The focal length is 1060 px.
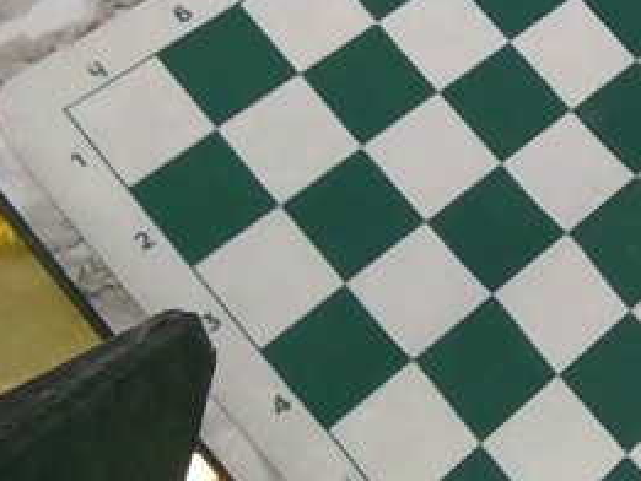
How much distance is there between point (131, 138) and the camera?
15.79 inches

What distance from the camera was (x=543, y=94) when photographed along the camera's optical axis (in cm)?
40.6

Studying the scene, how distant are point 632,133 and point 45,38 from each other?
0.721 feet

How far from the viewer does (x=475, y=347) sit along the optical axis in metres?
0.38

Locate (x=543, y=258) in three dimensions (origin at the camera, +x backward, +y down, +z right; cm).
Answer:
(-38.5, 0.7, 8.2)

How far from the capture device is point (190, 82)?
1.337ft

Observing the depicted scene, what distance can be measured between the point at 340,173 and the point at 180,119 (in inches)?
2.37

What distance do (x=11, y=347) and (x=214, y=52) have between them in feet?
0.41

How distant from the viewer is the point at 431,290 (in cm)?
38.2

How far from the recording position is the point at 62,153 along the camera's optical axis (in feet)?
1.31

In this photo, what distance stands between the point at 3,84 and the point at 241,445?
154mm

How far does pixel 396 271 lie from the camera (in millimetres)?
385

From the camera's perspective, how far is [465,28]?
41.5 centimetres

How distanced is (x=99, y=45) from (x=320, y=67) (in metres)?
0.08

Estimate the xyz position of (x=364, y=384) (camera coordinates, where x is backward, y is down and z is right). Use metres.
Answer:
(-0.373, 0.049, 0.017)

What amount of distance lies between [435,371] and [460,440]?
25 millimetres

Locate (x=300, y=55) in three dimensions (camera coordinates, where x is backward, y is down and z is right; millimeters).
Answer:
(-411, -70, -6)

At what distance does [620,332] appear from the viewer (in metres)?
0.38
